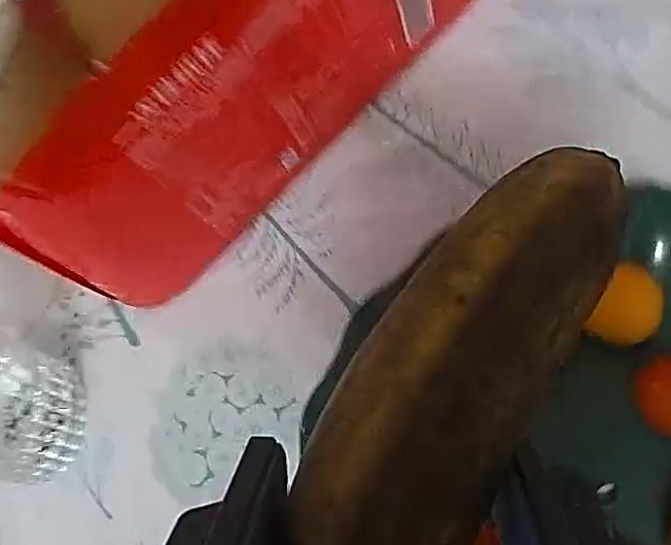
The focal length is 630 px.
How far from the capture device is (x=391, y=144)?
32.4 centimetres

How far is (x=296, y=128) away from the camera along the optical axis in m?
0.305

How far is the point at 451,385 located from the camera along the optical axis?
9.8 cm

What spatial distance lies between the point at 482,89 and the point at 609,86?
6.8 cm

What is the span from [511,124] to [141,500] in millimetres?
265

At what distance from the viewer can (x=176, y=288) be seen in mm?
328

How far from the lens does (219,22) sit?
0.226 m

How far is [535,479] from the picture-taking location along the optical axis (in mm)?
96

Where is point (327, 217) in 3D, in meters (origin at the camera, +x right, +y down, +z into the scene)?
(-0.004, -0.028, 0.320)

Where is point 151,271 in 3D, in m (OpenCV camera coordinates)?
(-0.090, -0.001, 0.301)

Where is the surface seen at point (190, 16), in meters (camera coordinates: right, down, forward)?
(-0.054, -0.093, 0.214)

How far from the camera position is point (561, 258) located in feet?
0.351

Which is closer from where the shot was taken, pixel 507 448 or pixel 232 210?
pixel 507 448

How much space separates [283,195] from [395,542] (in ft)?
0.854

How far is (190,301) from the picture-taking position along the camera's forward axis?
33.0 centimetres

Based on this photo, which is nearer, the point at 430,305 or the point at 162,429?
the point at 430,305

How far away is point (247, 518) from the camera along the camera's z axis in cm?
9.0

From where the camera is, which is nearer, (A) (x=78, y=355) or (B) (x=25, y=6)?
(B) (x=25, y=6)

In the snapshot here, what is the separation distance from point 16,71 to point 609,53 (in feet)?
0.919

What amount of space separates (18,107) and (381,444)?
0.566 ft

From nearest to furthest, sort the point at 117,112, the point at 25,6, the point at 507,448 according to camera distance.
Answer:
1. the point at 507,448
2. the point at 25,6
3. the point at 117,112

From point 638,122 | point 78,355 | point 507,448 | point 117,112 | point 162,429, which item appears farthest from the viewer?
point 78,355
